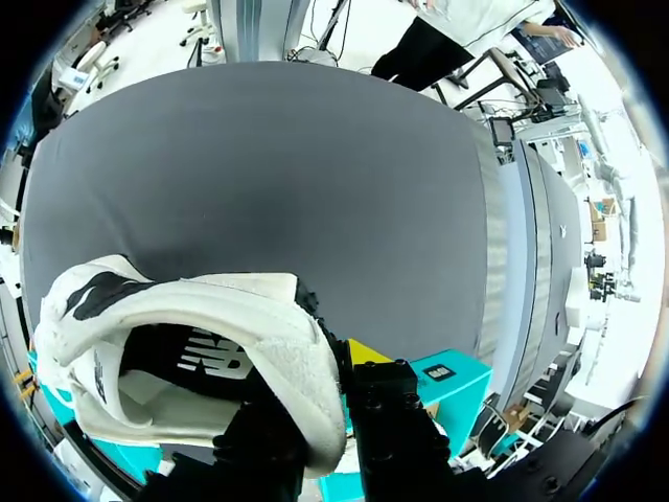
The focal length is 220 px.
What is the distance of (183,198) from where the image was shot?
30.3cm

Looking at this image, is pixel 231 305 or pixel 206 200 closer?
pixel 231 305

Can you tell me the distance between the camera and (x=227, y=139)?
318mm

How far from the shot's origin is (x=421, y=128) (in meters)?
0.425

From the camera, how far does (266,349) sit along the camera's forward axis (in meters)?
0.064

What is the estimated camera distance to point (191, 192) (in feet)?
1.006

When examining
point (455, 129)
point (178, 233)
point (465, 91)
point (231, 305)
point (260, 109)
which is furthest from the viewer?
point (465, 91)

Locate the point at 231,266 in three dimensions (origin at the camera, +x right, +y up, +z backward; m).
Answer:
(-0.162, -0.015, -0.329)

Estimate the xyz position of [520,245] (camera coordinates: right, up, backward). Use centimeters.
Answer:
(72.1, 4.3, -62.1)

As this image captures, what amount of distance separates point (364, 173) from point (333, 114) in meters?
0.136

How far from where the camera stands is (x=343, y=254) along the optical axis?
1.241 feet

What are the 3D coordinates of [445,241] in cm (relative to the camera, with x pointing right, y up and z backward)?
(25.0, 3.4, -44.1)

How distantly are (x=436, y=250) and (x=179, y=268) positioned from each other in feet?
1.623

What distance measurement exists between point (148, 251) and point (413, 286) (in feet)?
1.652

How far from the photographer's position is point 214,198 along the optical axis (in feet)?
1.044

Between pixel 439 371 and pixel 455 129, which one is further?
pixel 455 129

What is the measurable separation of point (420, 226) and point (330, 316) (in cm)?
25.0

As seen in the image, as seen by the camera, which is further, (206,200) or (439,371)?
(439,371)

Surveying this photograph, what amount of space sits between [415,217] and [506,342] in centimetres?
80.8

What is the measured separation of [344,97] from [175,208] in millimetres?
390

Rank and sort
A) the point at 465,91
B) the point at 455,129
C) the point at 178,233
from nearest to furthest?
the point at 178,233
the point at 455,129
the point at 465,91

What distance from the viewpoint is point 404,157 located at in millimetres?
410

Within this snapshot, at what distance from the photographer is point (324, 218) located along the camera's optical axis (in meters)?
0.368
